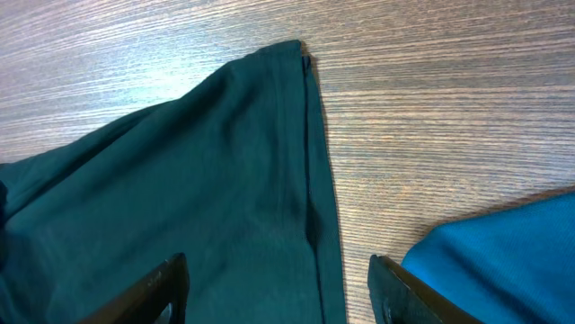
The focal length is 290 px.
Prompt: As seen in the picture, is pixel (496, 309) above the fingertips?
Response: No.

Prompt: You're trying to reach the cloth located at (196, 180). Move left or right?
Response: Looks like left.

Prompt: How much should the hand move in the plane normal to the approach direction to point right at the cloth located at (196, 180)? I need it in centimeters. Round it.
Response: Shift 7 cm to the left and 3 cm down.

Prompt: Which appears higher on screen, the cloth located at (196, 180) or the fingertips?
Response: The cloth located at (196, 180) is higher in the picture.

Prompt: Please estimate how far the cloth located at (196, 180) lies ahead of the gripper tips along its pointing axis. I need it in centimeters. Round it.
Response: Roughly 12 cm ahead of the tips.

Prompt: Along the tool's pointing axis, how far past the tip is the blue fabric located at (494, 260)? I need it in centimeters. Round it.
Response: Something like 4 cm.

